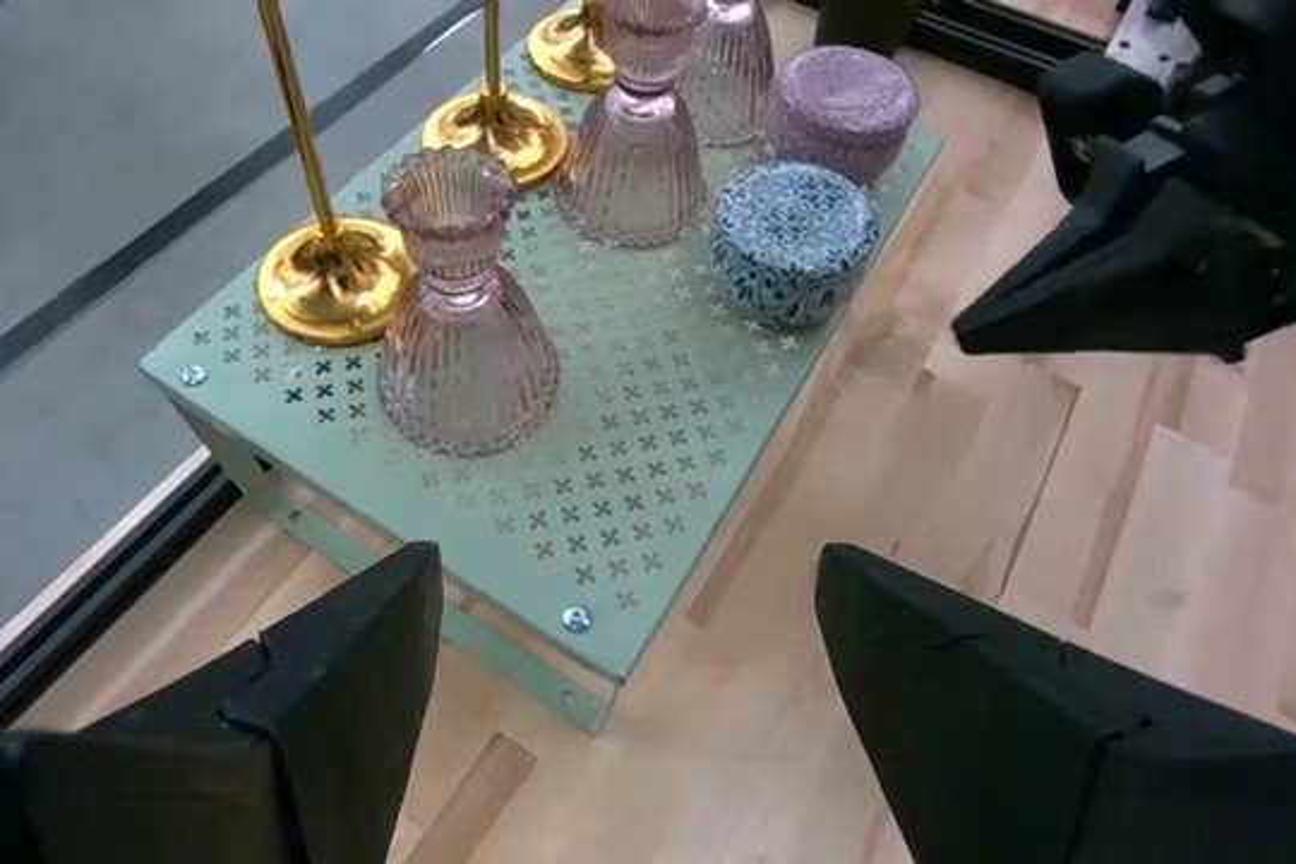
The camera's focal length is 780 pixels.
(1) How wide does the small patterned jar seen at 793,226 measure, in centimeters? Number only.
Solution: 6.1
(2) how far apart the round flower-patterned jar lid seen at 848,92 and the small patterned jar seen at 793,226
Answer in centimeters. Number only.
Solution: 8.8
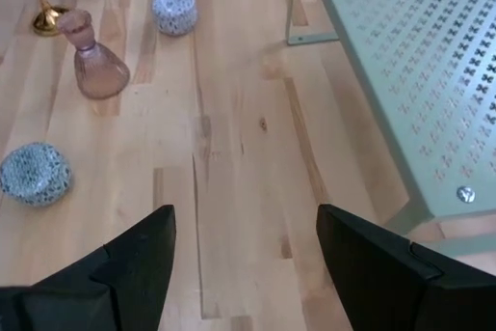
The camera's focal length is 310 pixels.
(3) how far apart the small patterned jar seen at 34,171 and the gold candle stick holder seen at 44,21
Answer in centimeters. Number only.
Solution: 29.8
